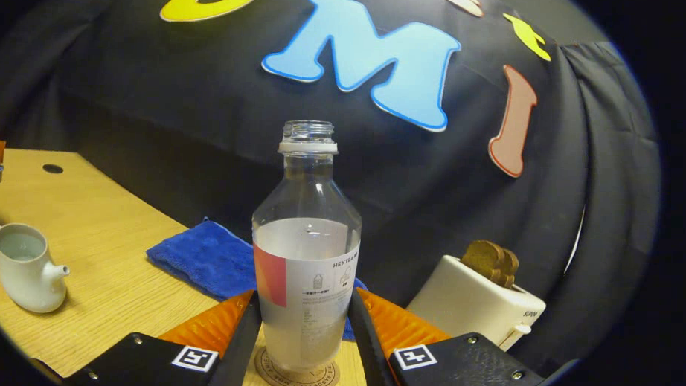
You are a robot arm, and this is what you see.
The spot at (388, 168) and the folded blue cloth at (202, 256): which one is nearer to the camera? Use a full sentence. Between the spot at (388, 168) and the folded blue cloth at (202, 256), the lens is nearest to the folded blue cloth at (202, 256).
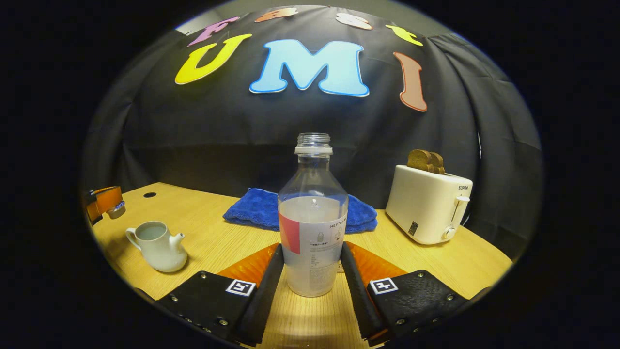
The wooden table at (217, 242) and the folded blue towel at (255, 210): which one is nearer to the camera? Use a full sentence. Between the wooden table at (217, 242) and the folded blue towel at (255, 210), the lens is nearest to the wooden table.
